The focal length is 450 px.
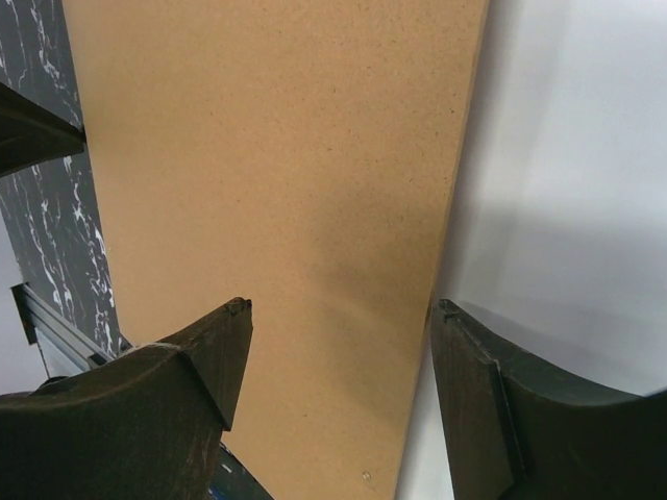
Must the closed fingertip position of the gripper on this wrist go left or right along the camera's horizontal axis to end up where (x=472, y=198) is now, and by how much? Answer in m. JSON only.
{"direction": "right", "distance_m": 0.047}

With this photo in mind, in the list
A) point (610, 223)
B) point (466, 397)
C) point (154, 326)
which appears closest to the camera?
point (466, 397)

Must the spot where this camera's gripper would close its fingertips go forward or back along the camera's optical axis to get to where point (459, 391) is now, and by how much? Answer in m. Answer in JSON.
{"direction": "back", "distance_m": 0.043}

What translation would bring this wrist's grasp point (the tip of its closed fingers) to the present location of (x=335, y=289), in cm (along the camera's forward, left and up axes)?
(4.4, 0.1, 0.2)

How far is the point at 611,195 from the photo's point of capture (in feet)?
0.411

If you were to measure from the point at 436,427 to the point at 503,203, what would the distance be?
9.7 cm

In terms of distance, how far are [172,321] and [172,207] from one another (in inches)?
3.49

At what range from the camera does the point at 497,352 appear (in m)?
0.093

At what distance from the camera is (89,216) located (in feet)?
1.285

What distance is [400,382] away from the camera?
18.1 centimetres

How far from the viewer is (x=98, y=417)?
0.208ft

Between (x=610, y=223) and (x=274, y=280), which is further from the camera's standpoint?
(x=274, y=280)

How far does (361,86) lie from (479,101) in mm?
41

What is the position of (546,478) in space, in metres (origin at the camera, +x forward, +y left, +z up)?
(0.059, -0.029, -0.031)

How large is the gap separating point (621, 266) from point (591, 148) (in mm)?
36

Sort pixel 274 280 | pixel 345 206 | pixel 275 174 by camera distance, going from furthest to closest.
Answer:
pixel 274 280 → pixel 275 174 → pixel 345 206

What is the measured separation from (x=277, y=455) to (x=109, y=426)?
222mm

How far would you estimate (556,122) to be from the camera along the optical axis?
130mm

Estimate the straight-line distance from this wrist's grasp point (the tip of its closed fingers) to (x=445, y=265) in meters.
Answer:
0.047

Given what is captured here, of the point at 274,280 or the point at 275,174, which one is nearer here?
the point at 275,174

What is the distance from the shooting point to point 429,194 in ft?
0.490

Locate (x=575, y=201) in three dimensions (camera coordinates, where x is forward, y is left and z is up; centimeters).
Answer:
(13.2, -7.3, 1.5)

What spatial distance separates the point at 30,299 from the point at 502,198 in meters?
0.665

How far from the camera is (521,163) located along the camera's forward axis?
14.0cm

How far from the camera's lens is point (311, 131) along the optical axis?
179 millimetres

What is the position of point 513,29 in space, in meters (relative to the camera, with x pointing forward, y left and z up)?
(0.130, -0.053, 0.065)

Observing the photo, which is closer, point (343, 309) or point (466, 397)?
point (466, 397)
